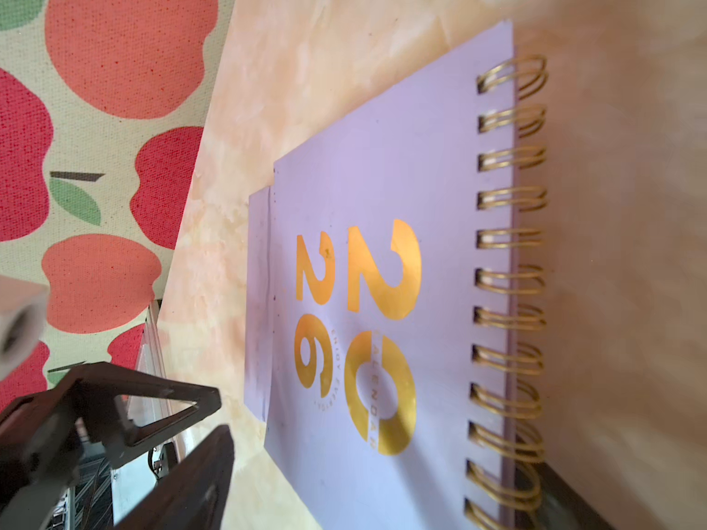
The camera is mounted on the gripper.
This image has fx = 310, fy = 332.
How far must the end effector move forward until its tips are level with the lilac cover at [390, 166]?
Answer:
0.040 m
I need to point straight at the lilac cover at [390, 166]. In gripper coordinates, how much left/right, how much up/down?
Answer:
right 0.010 m and up 0.071 m
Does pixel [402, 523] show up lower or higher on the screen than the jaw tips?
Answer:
lower
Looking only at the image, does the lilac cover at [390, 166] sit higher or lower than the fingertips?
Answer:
higher
